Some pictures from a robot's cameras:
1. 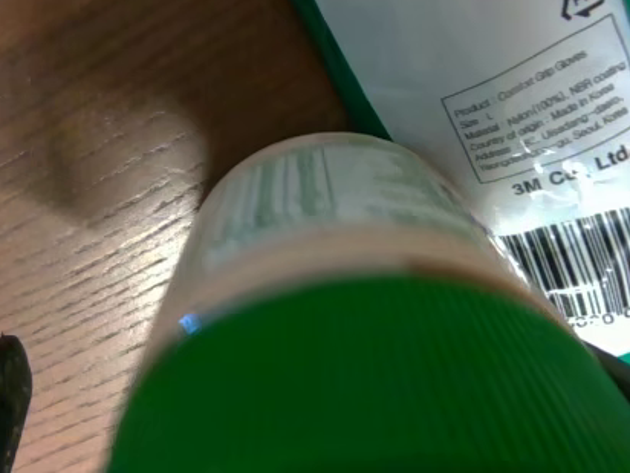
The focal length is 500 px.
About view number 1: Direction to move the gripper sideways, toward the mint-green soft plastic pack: right.
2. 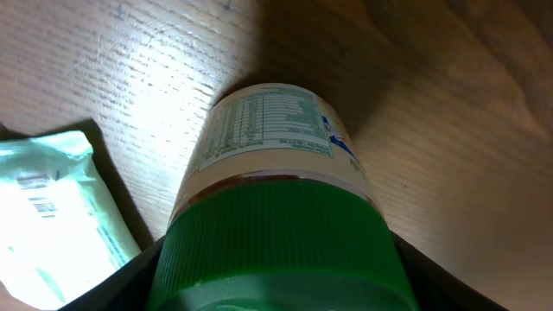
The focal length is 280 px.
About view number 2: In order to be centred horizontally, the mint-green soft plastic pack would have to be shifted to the right.
